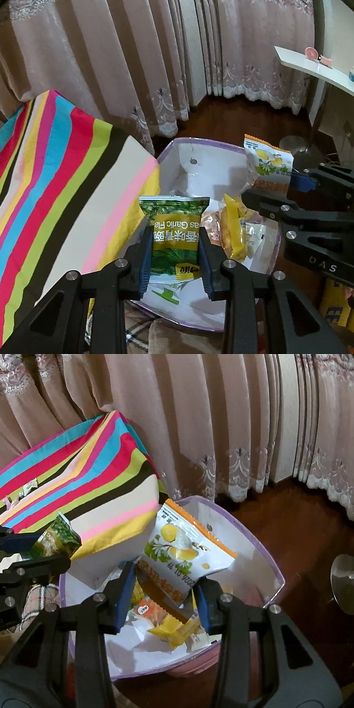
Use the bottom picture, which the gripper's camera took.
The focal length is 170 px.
- Depth reading at the white-and-orange packet at (188, 555)?
- 9.8 centimeters.
- Depth reading at the bin at (267, 561)?
- 23.3 centimeters.
- Depth reading at point (241, 513)?
- 106.6 centimeters.
